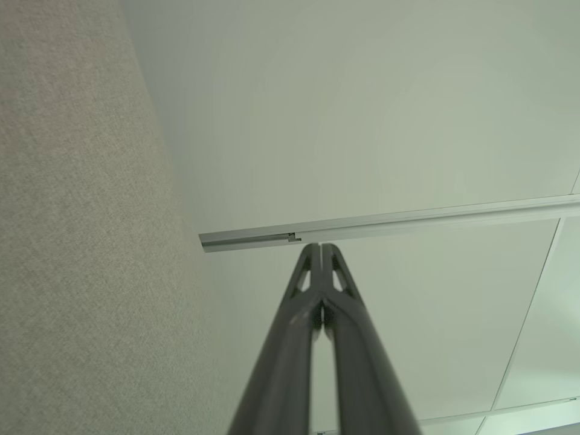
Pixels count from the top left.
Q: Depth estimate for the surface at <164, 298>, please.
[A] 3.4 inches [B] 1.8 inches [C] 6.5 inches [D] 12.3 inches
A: [D] 12.3 inches
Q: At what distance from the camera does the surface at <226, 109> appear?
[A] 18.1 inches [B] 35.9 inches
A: [A] 18.1 inches
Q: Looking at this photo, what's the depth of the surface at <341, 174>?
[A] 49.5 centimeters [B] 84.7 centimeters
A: [A] 49.5 centimeters
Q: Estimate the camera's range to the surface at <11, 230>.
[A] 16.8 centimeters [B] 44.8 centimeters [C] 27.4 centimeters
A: [A] 16.8 centimeters
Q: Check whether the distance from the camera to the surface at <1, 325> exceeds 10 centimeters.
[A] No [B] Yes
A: [B] Yes
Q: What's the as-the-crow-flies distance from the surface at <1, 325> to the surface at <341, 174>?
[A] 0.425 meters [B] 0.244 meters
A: [A] 0.425 meters
